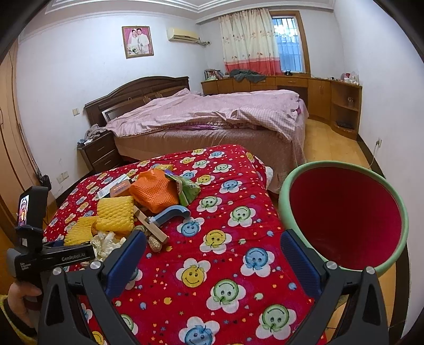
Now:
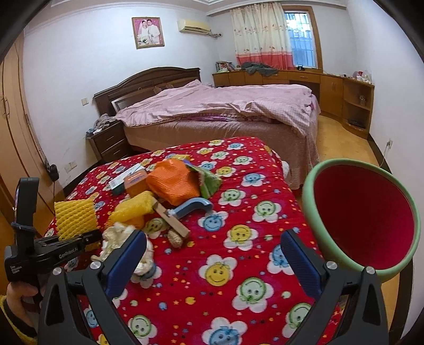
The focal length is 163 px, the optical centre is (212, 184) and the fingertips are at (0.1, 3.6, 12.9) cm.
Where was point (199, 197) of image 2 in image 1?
[178, 204]
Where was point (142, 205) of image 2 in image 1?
[125, 214]
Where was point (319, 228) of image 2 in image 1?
[295, 230]
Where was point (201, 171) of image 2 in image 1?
[179, 180]
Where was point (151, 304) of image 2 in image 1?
[133, 304]
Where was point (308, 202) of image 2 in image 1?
[284, 205]
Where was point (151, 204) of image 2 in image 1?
[133, 212]
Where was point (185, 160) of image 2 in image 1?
[166, 170]
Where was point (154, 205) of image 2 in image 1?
[136, 213]
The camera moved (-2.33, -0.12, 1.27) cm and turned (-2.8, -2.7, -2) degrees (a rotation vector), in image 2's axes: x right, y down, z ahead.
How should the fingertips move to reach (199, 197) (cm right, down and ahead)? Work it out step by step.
Same point in image 1: (178, 204)
Lens distortion: too large to triangulate
Estimated depth ≈ 24.7 cm
Right of the camera = (x − centre x) × depth / focal length = (199 − 212) × 24.7 / 163 = -2.0 cm
Down from the camera = (y − centre y) × depth / focal length = (197 − 184) × 24.7 / 163 = 2.0 cm
Offset = (right, down, depth) − fingertips = (-2.0, 2.0, 24.7) − (0.1, 3.6, 12.9) = (-2.1, -1.6, 11.8) cm
If I closed now, would that point be between the fingertips? no
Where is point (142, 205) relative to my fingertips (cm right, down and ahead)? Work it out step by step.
Same point in image 1: (125, 214)
Lens distortion: too large to triangulate
Estimated depth ≈ 19.2 cm
Right of the camera ≈ -8.9 cm
Down from the camera ≈ 2.7 cm
Offset = (right, down, depth) − fingertips = (-8.9, 2.7, 19.2) − (0.1, 3.6, 12.9) = (-9.0, -0.9, 6.3) cm
If I closed now, would that point be between the fingertips? no
